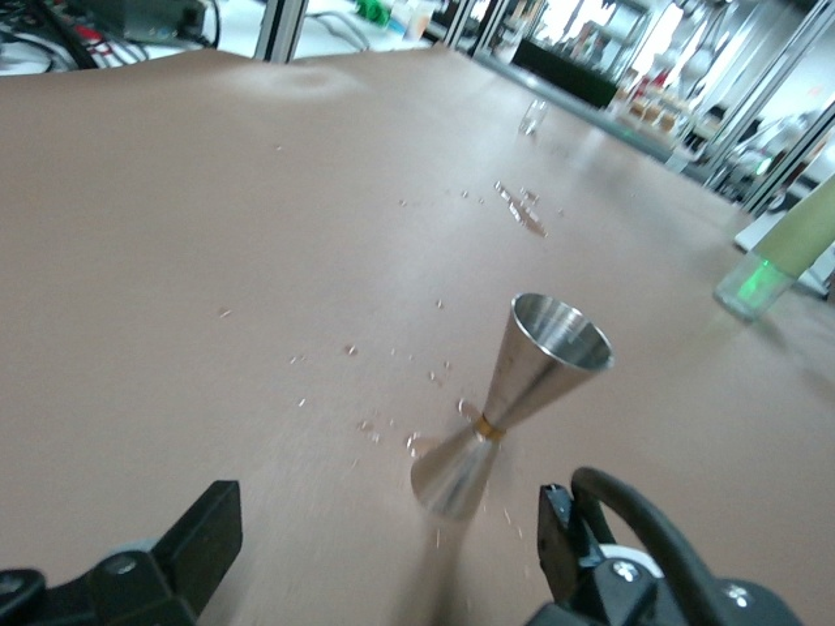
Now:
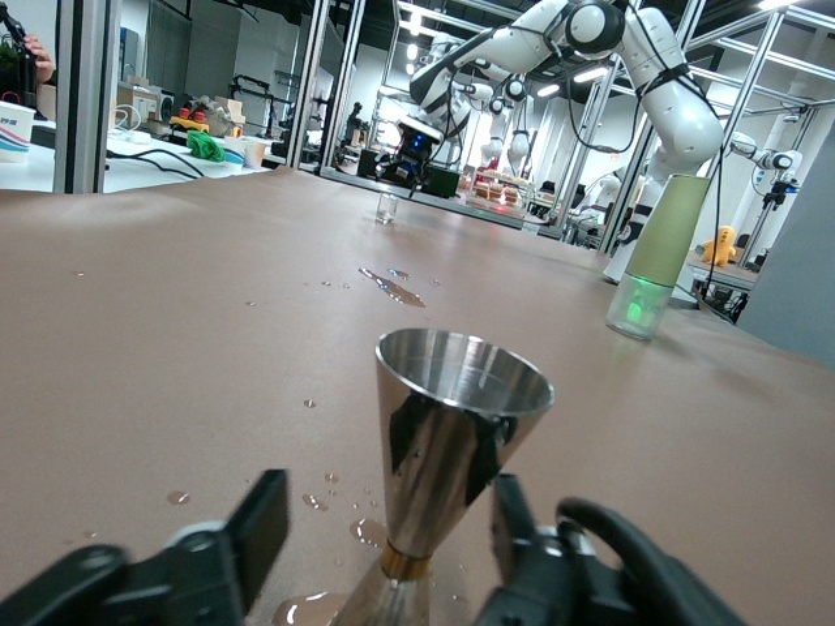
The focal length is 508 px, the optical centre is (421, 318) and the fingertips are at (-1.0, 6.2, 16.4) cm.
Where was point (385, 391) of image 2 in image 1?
[508, 331]
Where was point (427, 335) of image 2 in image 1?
[545, 300]
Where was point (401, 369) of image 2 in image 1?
[522, 318]
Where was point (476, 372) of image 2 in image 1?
[570, 332]
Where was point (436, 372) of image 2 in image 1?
[544, 324]
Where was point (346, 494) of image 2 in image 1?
[456, 380]
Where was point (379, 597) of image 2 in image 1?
[467, 445]
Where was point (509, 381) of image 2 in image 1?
[588, 344]
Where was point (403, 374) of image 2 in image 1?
[522, 322]
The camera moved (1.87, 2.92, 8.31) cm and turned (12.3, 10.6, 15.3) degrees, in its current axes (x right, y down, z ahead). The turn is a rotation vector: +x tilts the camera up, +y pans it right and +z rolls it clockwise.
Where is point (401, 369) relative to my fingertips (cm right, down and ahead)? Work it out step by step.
Same point in image 1: (522, 318)
Lens distortion: small
Without the rotation = (522, 318) rotated by (-12.3, -10.6, -15.3) degrees = (439, 412)
Disparity in y = 412 - 369 = 43 px
Pixels from centre = 412 - 318 = 94 px
Depth = (focal length * move down - pixels from centre * move ahead) / disparity = (508 * 2.92 - 94 * 8.31) / 43 = (1483.36 - 781.14) / 43 = 702.22 / 43 = 16.3 cm
Right of the camera = (x - centre x) * depth / focal length = (401 - 421) * 16.3 / 508 = -0.6 cm
Down from the camera = (y - centre y) * depth / focal length = (369 - 318) * 16.3 / 508 = 1.6 cm
Offset = (right, down, depth) - fingertips = (-0.6, 1.6, 16.3) - (-1.0, 6.2, 16.4) = (0.4, -4.6, -0.1) cm
Is that point where the fingertips would close? no
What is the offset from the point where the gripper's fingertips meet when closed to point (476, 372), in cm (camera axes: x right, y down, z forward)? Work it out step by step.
Same point in image 1: (570, 332)
Lens distortion: small
Without the rotation = (570, 332) rotated by (-12.3, -10.6, -15.3) degrees = (488, 412)
Disparity in y = 412 - 372 = 40 px
Pixels from centre = 412 - 318 = 94 px
Depth = (focal length * move down - pixels from centre * move ahead) / disparity = (508 * 2.92 - 94 * 8.31) / 40 = (1483.36 - 781.14) / 40 = 702.22 / 40 = 17.6 cm
Right of the camera = (x - centre x) * depth / focal length = (476 - 421) * 17.6 / 508 = 1.9 cm
Down from the camera = (y - centre y) * depth / focal length = (372 - 318) * 17.6 / 508 = 1.9 cm
Offset = (right, down, depth) - fingertips = (1.9, 1.9, 17.6) - (-1.0, 6.2, 16.4) = (2.9, -4.3, 1.2) cm
Is that point where the fingertips would close? no
